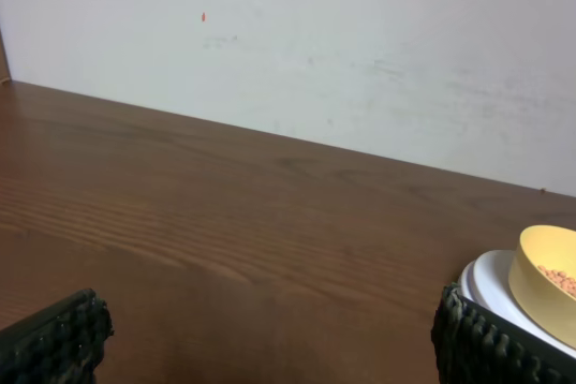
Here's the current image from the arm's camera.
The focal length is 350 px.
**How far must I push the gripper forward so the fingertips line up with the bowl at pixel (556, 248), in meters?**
0.198

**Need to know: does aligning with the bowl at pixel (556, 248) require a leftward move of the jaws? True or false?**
False

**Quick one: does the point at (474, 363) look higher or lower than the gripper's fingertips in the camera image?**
Lower

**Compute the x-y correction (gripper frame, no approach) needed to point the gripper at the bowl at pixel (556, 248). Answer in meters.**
right 0.267, down 0.119

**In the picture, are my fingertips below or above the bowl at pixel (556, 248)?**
Below

